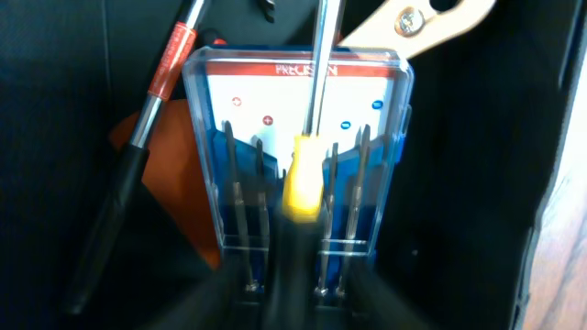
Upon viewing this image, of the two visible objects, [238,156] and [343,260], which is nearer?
[238,156]

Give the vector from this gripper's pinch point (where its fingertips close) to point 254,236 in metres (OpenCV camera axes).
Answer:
(-0.017, -0.003, 0.036)

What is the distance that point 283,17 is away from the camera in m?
0.149

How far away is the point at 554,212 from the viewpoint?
0.515ft

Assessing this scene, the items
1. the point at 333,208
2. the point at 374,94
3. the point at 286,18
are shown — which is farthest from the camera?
the point at 286,18

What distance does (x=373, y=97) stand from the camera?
0.329ft

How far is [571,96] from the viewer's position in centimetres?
7.2

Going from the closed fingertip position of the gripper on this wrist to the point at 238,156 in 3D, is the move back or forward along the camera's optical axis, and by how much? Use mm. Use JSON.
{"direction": "forward", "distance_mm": 23}

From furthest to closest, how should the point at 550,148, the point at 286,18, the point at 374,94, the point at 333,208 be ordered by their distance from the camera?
the point at 286,18 > the point at 333,208 > the point at 374,94 > the point at 550,148

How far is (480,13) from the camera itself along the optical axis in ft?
0.293

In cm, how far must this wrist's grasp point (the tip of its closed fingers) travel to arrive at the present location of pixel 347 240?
4.8

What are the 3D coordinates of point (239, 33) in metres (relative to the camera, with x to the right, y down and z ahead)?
(-0.029, -0.068, 0.153)

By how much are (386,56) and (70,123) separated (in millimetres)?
145

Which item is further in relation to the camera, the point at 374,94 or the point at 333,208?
the point at 333,208

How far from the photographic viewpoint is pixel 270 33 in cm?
15.1

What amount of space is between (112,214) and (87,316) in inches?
2.22

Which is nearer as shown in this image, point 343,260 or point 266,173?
point 266,173

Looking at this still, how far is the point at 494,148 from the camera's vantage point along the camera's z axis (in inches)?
3.88

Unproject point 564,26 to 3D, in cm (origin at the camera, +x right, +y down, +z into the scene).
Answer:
(6.7, -3.5, 7.4)

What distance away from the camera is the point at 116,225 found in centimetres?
13.9

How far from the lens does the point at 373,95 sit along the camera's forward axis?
100mm

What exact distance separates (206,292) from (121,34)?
0.506 feet

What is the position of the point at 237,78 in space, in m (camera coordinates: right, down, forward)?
(-0.020, -0.030, 0.101)

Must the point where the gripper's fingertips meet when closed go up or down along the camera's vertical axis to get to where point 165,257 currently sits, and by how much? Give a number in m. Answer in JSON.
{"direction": "down", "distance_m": 0.019}

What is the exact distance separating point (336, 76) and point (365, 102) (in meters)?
0.014

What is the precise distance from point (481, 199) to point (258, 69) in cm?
8.9

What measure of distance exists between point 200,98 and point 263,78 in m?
0.024
